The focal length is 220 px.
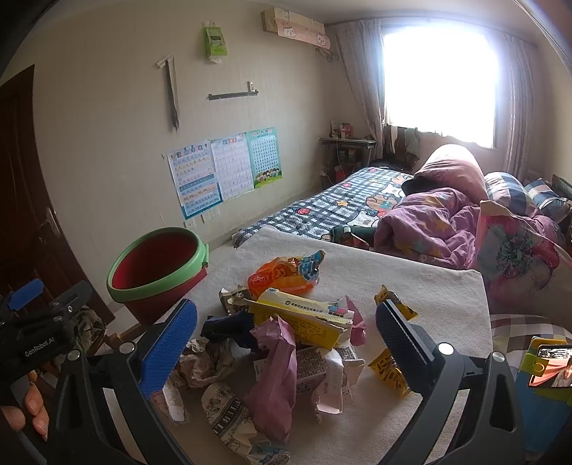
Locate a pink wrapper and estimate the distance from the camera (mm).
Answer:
[275, 372], 156 mm

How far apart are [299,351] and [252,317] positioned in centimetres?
6.5

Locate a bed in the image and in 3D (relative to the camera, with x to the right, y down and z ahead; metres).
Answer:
(343, 211), at (0.361, -0.134, 1.340)

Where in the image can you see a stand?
[533,364]

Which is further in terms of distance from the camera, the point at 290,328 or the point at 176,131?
the point at 176,131

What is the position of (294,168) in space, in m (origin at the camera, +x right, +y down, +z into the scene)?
(0.098, -0.750, 2.498)

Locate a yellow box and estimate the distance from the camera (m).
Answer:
[304,319], 0.204 m

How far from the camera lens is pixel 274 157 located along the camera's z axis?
87.35 inches

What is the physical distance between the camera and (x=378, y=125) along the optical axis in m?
2.329

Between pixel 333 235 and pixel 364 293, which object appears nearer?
pixel 364 293

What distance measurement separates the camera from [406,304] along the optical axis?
0.304m

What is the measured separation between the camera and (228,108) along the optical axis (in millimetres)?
1649

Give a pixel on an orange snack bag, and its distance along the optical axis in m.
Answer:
[282,275], 0.353 m

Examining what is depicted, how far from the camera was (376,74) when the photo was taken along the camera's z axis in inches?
78.93

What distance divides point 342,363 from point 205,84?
76.90 inches

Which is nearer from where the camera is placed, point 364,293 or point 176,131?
point 364,293

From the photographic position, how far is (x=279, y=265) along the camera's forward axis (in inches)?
14.05

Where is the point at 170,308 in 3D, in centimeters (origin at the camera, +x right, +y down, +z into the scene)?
(-21.0, 13.5, 34.3)

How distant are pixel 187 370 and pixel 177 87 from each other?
5.904ft

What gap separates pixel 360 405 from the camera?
0.184 metres

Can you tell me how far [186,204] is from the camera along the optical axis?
1659 mm

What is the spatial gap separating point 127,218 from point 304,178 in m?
2.038
